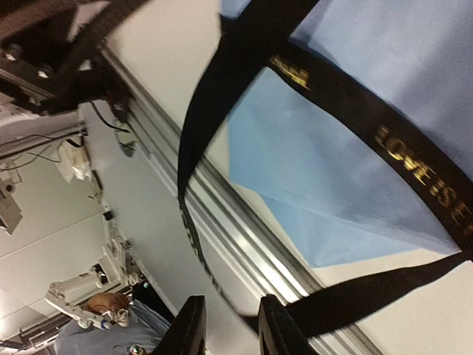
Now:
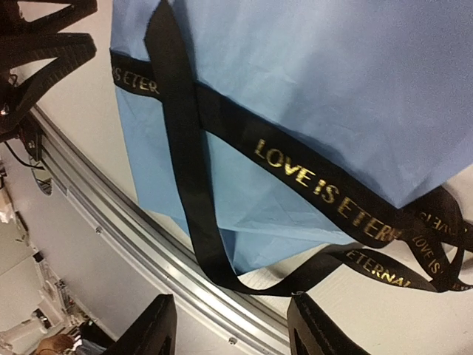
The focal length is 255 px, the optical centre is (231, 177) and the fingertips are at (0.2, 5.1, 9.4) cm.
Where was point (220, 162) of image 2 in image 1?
[333, 145]
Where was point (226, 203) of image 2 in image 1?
[331, 190]
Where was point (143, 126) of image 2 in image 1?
[251, 96]
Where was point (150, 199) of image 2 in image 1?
[245, 175]
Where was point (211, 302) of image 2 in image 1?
[272, 278]
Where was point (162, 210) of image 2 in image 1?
[255, 187]
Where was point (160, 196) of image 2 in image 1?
[258, 173]
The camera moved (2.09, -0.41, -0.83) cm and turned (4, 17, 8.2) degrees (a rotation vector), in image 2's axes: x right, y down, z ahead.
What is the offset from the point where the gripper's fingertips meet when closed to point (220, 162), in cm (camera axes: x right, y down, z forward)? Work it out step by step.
Same point in image 1: (333, 145)
Lens distortion: too large to triangulate
Estimated depth ≈ 16.1 cm
Right of the camera = (x − centre x) × depth ÷ focal length = (220 − 231) × 16.1 ÷ 255 = -0.7 cm
Down from the camera = (y − centre y) × depth ÷ focal length = (162 − 177) × 16.1 ÷ 255 = -0.9 cm
Offset = (right, down, depth) − fingertips = (-0.7, -0.9, 16.1) − (0.2, 5.1, 9.4) = (-0.9, -6.0, 6.7) cm
Between the fingers? no
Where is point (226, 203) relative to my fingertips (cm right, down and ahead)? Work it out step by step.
Same point in image 1: (331, 190)
Lens distortion: too large to triangulate
Estimated depth ≈ 17.0 cm
Right of the camera = (x − centre x) × depth ÷ focal length = (226 − 231) × 17.0 ÷ 255 = -0.3 cm
Down from the camera = (y − centre y) × depth ÷ focal length = (203 − 177) × 17.0 ÷ 255 = 1.7 cm
Offset = (right, down, depth) − fingertips = (-0.3, 1.7, 17.0) − (0.2, 5.1, 9.4) = (-0.5, -3.4, 7.6) cm
Between the fingers? no
